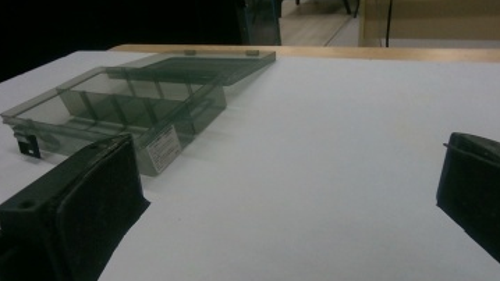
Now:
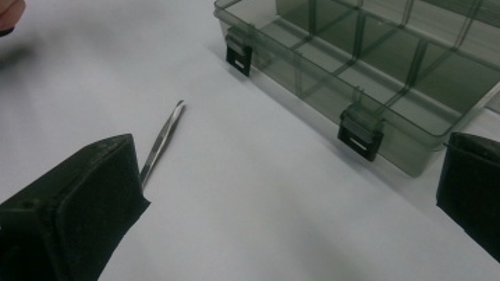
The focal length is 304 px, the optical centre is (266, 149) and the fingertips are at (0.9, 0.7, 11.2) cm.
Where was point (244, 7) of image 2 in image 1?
[35, 113]
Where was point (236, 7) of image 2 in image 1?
[26, 114]
